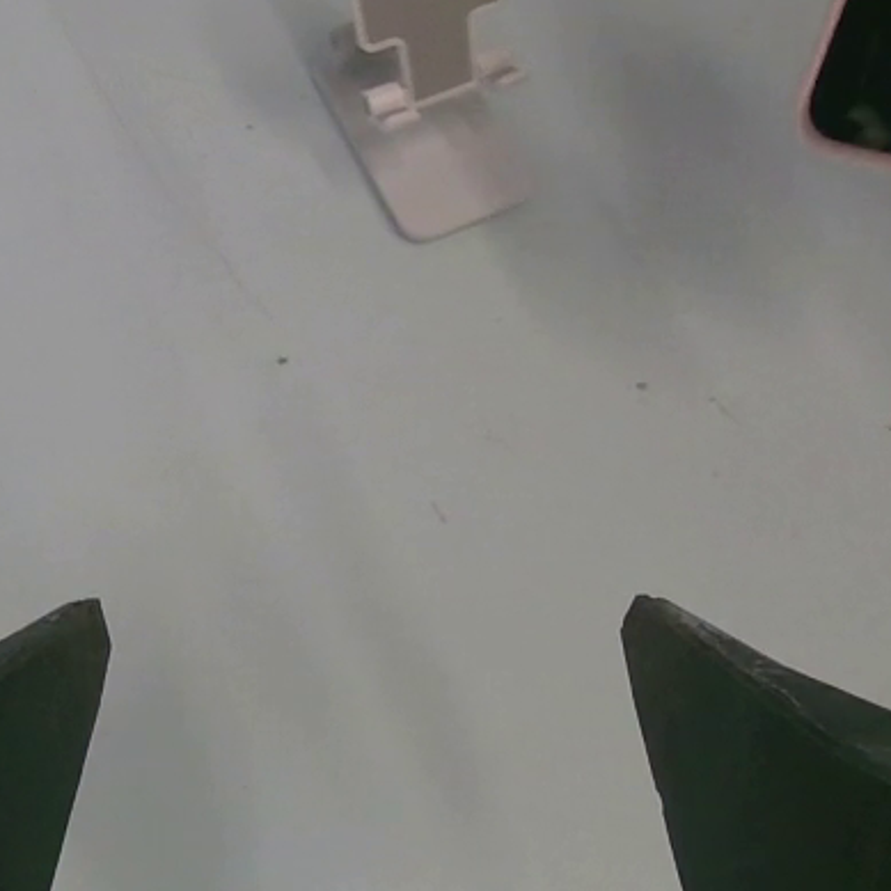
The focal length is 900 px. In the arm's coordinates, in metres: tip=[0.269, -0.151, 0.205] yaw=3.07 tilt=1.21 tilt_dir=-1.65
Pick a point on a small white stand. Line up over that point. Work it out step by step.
Small white stand: pixel (404, 81)
Going straight down, the gripper lands at: (357, 718)
Gap right in the image ~ 0.019 m
Gap up in the image ~ 0.247 m
Image right, in the arm's axes = (cos(yaw), sin(yaw)) = (cos(3.07), sin(3.07)) = (-0.997, 0.072)
Image up, in the arm's axes = (-sin(yaw), cos(yaw)) = (-0.072, -0.997)
Move = gap right * image right + gap up * image up = 0.019 * (-0.997, 0.072) + 0.247 * (-0.072, -0.997) = (-0.037, -0.245) m
Target = tip + move = (0.269, -0.151) + (-0.037, -0.245) = (0.232, -0.396) m
Length of the move = sqrt((-0.037)**2 + (-0.245)**2) = 0.248 m
Already lined up (within 0.02 m)? 0.248 >= 0.02, so no
